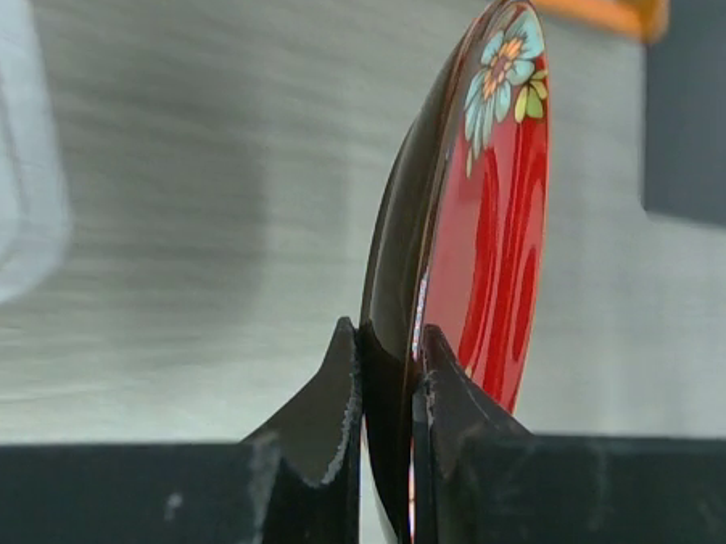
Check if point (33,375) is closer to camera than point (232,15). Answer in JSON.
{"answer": true}
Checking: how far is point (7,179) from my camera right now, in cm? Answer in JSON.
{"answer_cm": 25.0}
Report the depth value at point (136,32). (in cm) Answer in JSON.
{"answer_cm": 27.6}
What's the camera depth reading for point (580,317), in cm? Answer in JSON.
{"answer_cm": 47.6}
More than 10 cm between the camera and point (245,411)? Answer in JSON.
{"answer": true}
